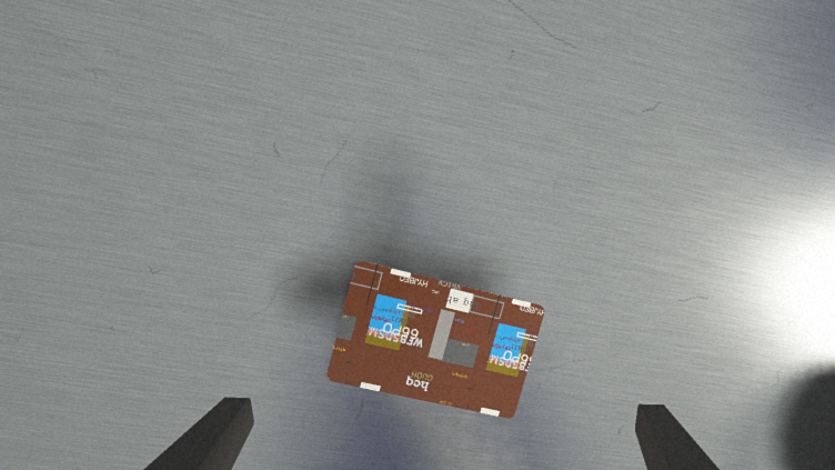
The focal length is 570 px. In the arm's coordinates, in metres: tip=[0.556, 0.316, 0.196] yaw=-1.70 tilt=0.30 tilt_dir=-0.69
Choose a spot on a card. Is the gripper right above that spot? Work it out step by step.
Card: at (434, 340)
Where the gripper would land: (421, 318)
Offset right in the image: about 0.006 m
Offset up in the image: about -0.010 m
Image right, in the arm's axes = (cos(yaw), sin(yaw)) = (cos(-1.70), sin(-1.70)) = (-0.129, -0.992)
Image up, in the arm's axes = (-sin(yaw), cos(yaw)) = (0.992, -0.129)
Move = offset right * image right + offset up * image up = 0.006 * (-0.129, -0.992) + (-0.010) * (0.992, -0.129) = (-0.011, -0.005) m
Target = tip + move = (0.556, 0.316) + (-0.011, -0.005) = (0.545, 0.311) m
Distance to move = sqrt((-0.011)^2 + (-0.005)^2) = 0.012 m
Lined up (within 0.02 m)? 0.012 < 0.02, so yes
